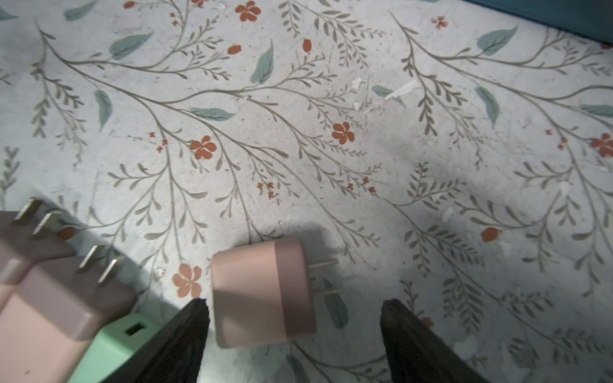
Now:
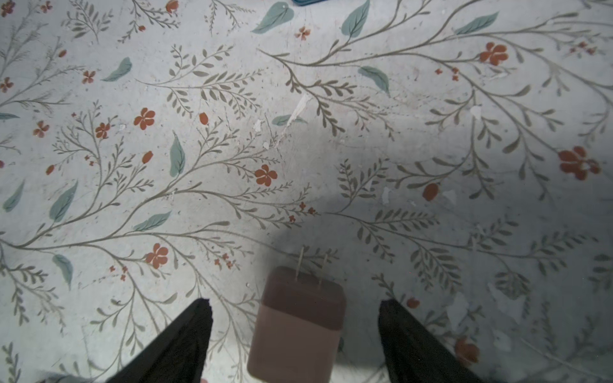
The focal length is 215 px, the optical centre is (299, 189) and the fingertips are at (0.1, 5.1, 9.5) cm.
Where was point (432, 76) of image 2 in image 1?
[541, 133]
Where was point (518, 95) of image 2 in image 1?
[609, 195]
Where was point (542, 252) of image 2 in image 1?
[563, 341]
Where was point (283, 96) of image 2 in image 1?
[394, 69]
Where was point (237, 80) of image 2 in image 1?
[356, 29]
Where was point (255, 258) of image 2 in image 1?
[298, 202]
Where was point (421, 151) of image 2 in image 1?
[498, 194]
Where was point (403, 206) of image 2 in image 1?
[459, 233]
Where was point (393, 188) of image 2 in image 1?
[458, 212]
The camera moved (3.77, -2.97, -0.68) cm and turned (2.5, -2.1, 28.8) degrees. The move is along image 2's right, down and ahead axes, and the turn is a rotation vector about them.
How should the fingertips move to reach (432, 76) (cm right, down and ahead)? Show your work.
In image 1: (541, 133)
Lens distortion: small
Corrected for the turn = (541, 133) rotated by (-2.5, 2.1, -28.8) degrees = (497, 28)
Disparity in x = 497 - 432 = 65 px
Pixels from centre = 497 - 299 = 198 px
Depth = (focal length × move right - pixels from centre × move ahead) / disparity = (215 × 3.77 - 198 × (-0.68)) / 65 = (810.55 - (-134.64)) / 65 = 945.19 / 65 = 14.5 cm
Right of the camera ≈ 8.9 cm
Down from the camera ≈ -7.2 cm
Offset = (right, down, depth) - fingertips = (8.9, -7.2, 14.5) - (0.1, 5.1, 9.5) = (8.8, -12.3, 5.0) cm
Would the fingertips close on that exact spot? no
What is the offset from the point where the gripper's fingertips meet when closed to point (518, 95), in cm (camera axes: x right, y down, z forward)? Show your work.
In image 1: (609, 195)
Lens distortion: small
Corrected for the turn = (609, 195) rotated by (-2.5, 2.1, -28.8) degrees = (594, 46)
Disparity in x = 594 - 518 = 76 px
Pixels from centre = 594 - 299 = 295 px
Depth = (focal length × move right - pixels from centre × move ahead) / disparity = (215 × 3.77 - 295 × (-0.68)) / 76 = (810.55 - (-200.6)) / 76 = 1011.15 / 76 = 13.3 cm
Right of the camera ≈ 13.6 cm
Down from the camera ≈ -5.4 cm
Offset = (right, down, depth) - fingertips = (13.6, -5.4, 13.3) - (0.1, 5.1, 9.5) = (13.5, -10.5, 3.8) cm
Would the fingertips close on that exact spot? no
